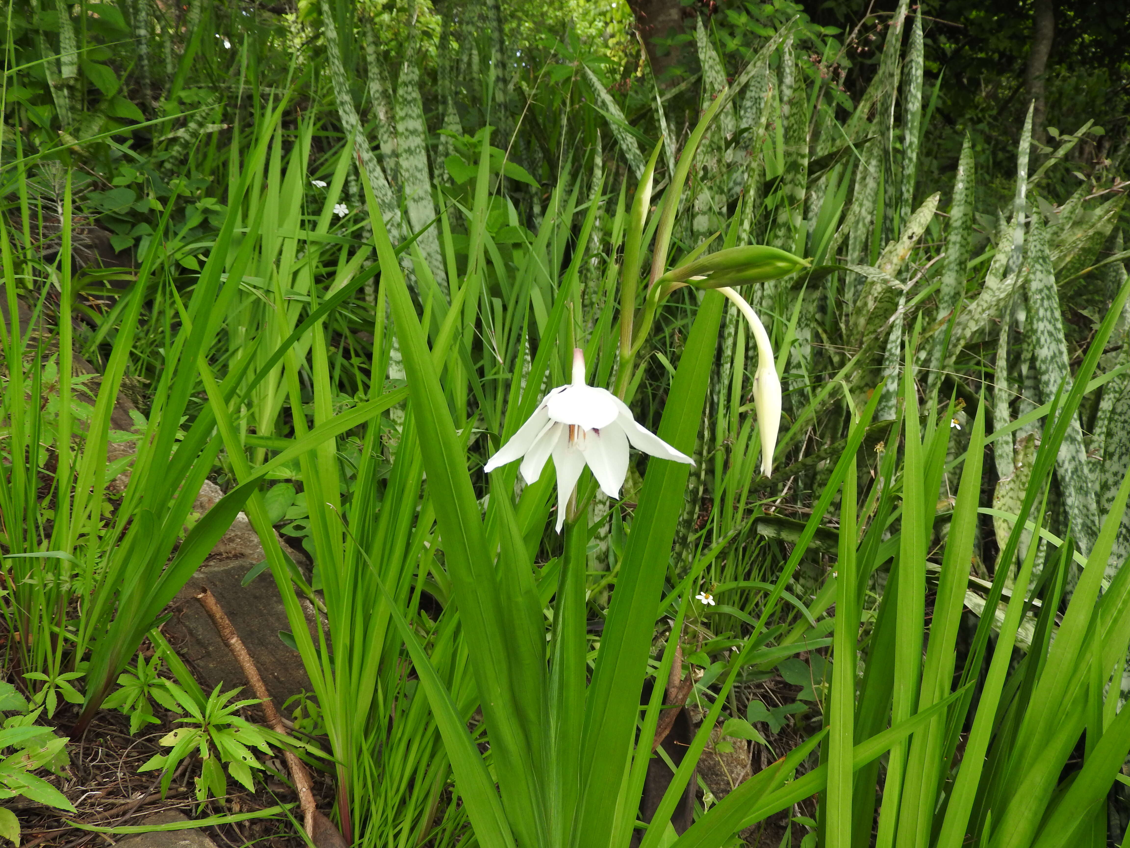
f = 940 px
The camera sees the gray rock at pixel (x=246, y=622) at a depth of 29.4 inches.
From where the picture was taken, the flower petal at pixel (x=566, y=471) is about 17.5 inches away.
The estimated depth of the white gladiolus flower at pixel (x=580, y=439) from the camera is 17.3 inches.
The picture puts the green flower bud at pixel (x=737, y=267) at a depth of 16.1 inches.
The estimated depth of pixel (x=605, y=725) from the camera is 18.4 inches.
Relative to the camera, pixel (x=502, y=607) sits at a depth of 18.2 inches.
The camera's distance to pixel (x=625, y=678) comes out to 18.2 inches.
Measured from the camera, pixel (x=622, y=674) is 18.2 inches away.
